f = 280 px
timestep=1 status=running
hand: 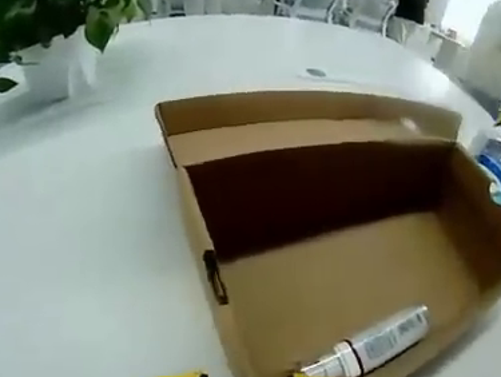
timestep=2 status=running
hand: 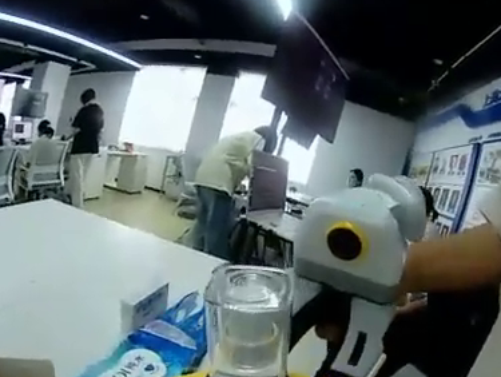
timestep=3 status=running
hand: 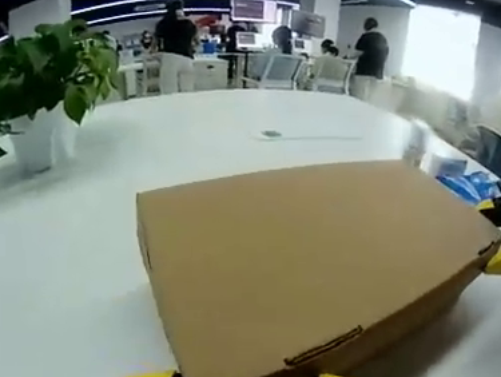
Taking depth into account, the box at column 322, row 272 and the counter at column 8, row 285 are 321 millimeters apart.
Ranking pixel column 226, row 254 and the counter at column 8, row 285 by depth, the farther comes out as the counter at column 8, row 285.
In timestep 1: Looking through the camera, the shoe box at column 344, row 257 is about 234 millimeters away.
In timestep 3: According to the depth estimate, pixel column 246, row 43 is 3142 millimeters from the camera.
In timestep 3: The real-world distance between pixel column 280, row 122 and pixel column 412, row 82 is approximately 4794 millimeters.
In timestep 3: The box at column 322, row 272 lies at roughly 134 millimeters from the camera.
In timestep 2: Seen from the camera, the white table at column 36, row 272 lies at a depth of 475 millimeters.
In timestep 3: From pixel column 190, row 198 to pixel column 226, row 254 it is 59 millimeters.
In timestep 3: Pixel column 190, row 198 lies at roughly 186 millimeters from the camera.
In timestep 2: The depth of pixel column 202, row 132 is 4648 millimeters.
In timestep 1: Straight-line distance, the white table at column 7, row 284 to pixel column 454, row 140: 486 millimeters.
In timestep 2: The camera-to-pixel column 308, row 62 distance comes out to 945 millimeters.
